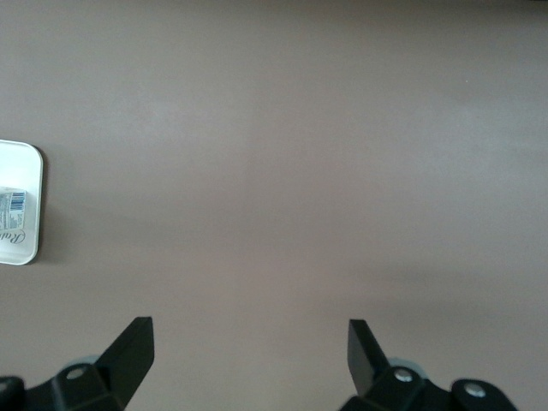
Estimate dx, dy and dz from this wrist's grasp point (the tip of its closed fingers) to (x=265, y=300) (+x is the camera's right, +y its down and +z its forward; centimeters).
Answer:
(-0.9, 11.0, 43.8)

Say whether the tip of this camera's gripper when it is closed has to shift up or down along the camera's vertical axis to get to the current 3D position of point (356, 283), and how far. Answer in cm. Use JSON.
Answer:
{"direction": "down", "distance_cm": 7.9}

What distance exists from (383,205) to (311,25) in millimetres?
330

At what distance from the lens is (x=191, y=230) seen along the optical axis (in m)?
0.592

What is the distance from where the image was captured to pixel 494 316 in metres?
0.595

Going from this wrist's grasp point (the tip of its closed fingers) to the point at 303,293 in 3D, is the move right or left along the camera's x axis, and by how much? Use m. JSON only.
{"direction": "right", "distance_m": 0.060}

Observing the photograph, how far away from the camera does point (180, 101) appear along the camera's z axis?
0.569 m

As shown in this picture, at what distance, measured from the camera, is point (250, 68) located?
0.561m

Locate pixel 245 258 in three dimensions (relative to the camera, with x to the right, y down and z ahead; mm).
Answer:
(-55, 92, 594)

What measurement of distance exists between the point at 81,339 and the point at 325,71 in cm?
65.9

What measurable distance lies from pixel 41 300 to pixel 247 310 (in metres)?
0.385

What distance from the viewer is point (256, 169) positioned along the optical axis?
0.578 metres

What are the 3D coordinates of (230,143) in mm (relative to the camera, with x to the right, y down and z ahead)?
(-79, -110, 574)

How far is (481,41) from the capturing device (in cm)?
54.9

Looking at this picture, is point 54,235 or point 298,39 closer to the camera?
point 298,39

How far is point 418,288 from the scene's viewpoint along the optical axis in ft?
1.946

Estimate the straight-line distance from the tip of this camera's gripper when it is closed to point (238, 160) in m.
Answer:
0.440

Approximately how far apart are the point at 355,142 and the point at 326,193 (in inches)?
3.98

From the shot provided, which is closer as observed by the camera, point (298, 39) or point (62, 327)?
point (298, 39)

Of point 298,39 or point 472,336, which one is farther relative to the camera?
point 472,336

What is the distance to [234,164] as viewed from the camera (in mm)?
578

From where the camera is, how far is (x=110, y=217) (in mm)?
592

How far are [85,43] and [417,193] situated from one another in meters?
0.629

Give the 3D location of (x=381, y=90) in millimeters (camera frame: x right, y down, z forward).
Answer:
(179, -198, 560)

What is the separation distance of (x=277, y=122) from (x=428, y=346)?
489 mm
